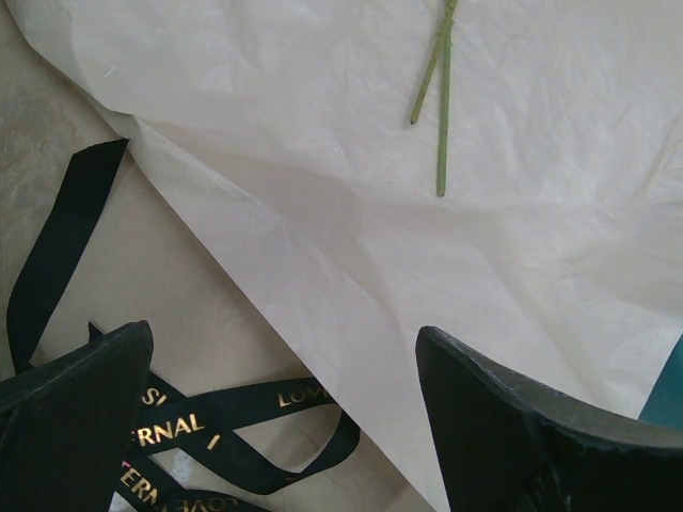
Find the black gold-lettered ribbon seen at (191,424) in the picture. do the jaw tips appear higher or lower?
Higher
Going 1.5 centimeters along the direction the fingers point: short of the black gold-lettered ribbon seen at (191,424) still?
Yes
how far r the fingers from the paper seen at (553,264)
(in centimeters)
26.4 centimeters
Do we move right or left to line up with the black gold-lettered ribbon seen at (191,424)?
Left
